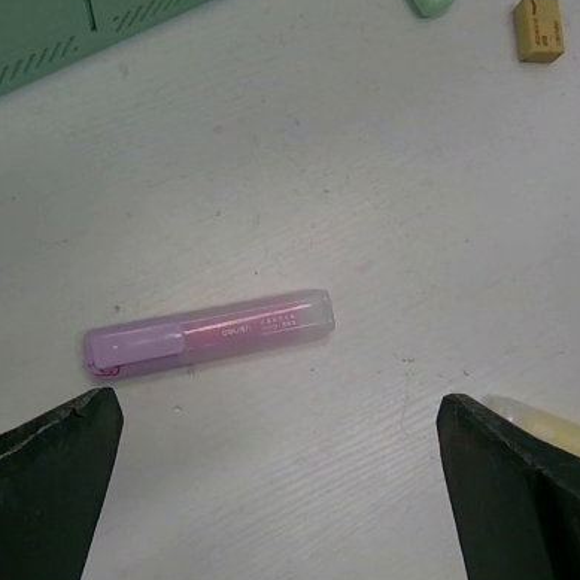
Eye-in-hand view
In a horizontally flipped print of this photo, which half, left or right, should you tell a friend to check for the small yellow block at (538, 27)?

left

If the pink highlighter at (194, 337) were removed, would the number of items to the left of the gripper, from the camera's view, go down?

yes

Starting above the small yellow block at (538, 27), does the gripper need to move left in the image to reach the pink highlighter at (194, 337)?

yes

